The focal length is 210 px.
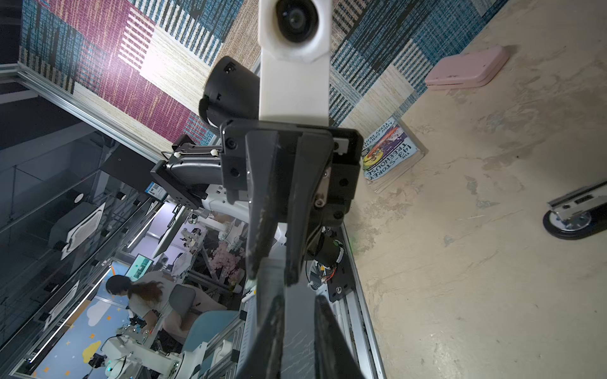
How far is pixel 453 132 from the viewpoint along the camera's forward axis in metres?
0.425

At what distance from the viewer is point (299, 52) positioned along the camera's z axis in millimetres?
110

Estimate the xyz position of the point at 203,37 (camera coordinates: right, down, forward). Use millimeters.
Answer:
(-261, -377, 570)

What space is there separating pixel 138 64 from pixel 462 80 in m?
0.817

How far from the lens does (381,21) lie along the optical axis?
0.562 metres

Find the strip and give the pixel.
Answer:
[299,335]

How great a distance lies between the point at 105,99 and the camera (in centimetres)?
64.5

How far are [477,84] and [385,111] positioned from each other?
0.873 feet

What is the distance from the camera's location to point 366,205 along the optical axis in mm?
538

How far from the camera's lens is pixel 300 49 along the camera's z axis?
0.359 feet

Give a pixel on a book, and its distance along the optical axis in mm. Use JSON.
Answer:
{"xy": [389, 151], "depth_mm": 528}

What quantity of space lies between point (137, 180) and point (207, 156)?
27.92 inches

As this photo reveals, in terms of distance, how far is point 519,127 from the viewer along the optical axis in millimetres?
325

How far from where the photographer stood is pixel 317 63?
0.119 metres

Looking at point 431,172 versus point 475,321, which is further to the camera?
point 431,172

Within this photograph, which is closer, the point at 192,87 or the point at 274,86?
the point at 274,86

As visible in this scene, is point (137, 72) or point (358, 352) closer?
point (358, 352)

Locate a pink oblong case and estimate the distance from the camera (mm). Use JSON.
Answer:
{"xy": [466, 70], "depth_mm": 438}

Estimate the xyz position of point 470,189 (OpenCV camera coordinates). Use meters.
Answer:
(0.273, 0.003, 0.342)

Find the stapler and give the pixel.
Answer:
(571, 226)

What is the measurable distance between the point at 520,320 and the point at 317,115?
11.76 inches
